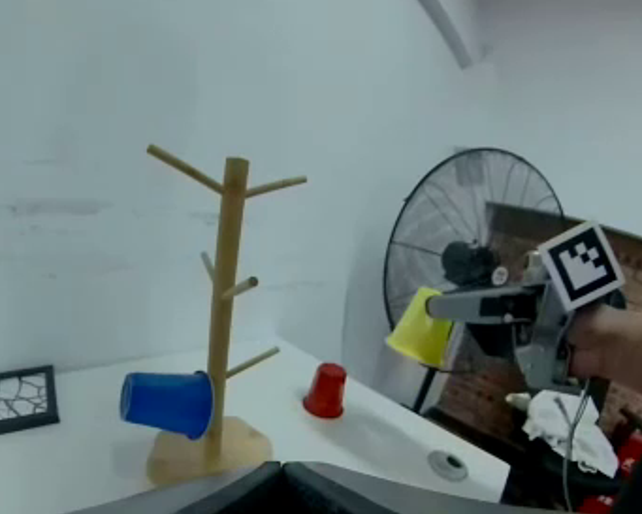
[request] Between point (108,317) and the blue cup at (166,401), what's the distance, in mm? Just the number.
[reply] 322
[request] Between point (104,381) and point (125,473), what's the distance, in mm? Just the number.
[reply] 218
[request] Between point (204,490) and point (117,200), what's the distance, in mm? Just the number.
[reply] 498
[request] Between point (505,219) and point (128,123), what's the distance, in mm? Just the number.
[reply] 1149
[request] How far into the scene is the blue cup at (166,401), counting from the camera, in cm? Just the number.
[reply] 20.8
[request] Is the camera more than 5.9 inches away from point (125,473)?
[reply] Yep
